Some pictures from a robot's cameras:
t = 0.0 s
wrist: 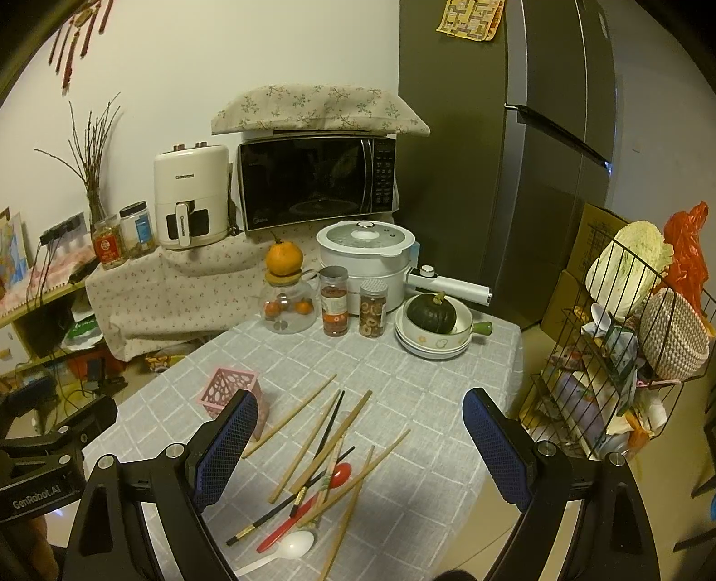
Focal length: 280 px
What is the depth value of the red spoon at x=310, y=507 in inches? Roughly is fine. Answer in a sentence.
The distance between the lens and the red spoon at x=310, y=507 is 11 inches.

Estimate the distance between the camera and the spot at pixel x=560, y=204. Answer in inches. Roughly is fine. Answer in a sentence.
The camera is separated from the spot at pixel x=560, y=204 by 28 inches.

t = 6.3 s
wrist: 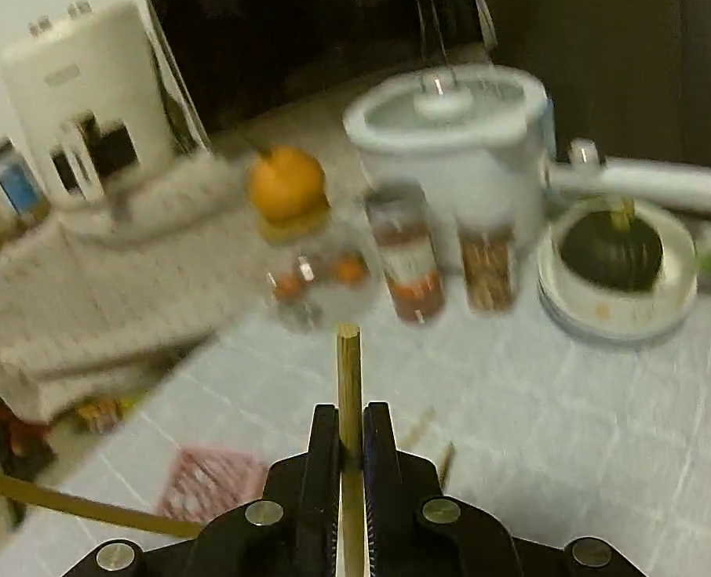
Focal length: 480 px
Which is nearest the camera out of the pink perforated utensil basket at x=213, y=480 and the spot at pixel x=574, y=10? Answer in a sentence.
Between the spot at pixel x=574, y=10 and the pink perforated utensil basket at x=213, y=480, the nearer to the camera turns out to be the pink perforated utensil basket at x=213, y=480.

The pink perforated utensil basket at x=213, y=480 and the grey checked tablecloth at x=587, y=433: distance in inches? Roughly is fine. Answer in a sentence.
The straight-line distance between the pink perforated utensil basket at x=213, y=480 and the grey checked tablecloth at x=587, y=433 is 12 inches.

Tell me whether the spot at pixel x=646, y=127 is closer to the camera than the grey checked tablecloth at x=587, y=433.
nope

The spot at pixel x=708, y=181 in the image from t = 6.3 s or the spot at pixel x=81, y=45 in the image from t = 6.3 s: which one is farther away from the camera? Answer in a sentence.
Out of the spot at pixel x=708, y=181 in the image from t = 6.3 s and the spot at pixel x=81, y=45 in the image from t = 6.3 s, the one further from the camera is the spot at pixel x=81, y=45 in the image from t = 6.3 s.

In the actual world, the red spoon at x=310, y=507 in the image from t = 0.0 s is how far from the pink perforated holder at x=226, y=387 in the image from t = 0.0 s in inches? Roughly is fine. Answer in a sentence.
Measured point to point, the red spoon at x=310, y=507 in the image from t = 0.0 s and the pink perforated holder at x=226, y=387 in the image from t = 0.0 s are 9 inches apart.

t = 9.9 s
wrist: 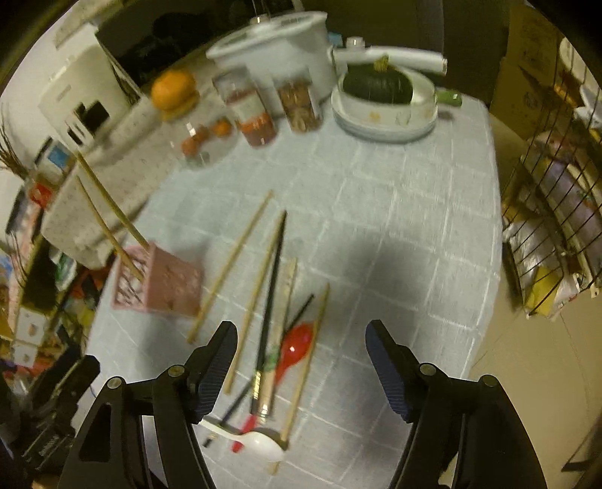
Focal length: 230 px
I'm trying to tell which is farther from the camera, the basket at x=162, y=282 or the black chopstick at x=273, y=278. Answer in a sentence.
Of the pair the basket at x=162, y=282 and the black chopstick at x=273, y=278, the one farther out is the black chopstick.

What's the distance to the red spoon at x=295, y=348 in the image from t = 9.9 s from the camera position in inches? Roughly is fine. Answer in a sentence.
Measured from the camera, the red spoon at x=295, y=348 in the image from t = 9.9 s is 9 inches away.

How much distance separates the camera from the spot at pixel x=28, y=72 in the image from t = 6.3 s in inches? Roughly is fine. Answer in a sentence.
The z-distance from the camera to the spot at pixel x=28, y=72 in the image from t = 6.3 s is 20 inches.

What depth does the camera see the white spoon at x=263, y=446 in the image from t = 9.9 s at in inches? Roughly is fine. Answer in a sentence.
The white spoon at x=263, y=446 in the image from t = 9.9 s sits 8 inches from the camera.

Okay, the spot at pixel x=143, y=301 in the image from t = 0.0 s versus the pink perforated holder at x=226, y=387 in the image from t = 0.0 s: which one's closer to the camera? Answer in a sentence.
For the spot at pixel x=143, y=301 in the image from t = 0.0 s versus the pink perforated holder at x=226, y=387 in the image from t = 0.0 s, closer to the camera is the pink perforated holder at x=226, y=387 in the image from t = 0.0 s.

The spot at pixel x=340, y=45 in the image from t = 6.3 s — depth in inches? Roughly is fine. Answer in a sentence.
The distance from the camera to the spot at pixel x=340, y=45 in the image from t = 6.3 s comes out to 23 inches.

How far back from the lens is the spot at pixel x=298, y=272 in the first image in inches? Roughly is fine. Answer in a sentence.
The distance from the camera to the spot at pixel x=298, y=272 in the first image is 23 inches.

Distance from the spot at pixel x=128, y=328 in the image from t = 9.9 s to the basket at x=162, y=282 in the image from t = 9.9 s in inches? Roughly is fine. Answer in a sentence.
distance from the basket at x=162, y=282 in the image from t = 9.9 s to the spot at pixel x=128, y=328 in the image from t = 9.9 s is roughly 8 inches

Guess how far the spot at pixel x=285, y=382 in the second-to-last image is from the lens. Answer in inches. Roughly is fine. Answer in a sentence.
The range from the camera to the spot at pixel x=285, y=382 in the second-to-last image is 19 inches.

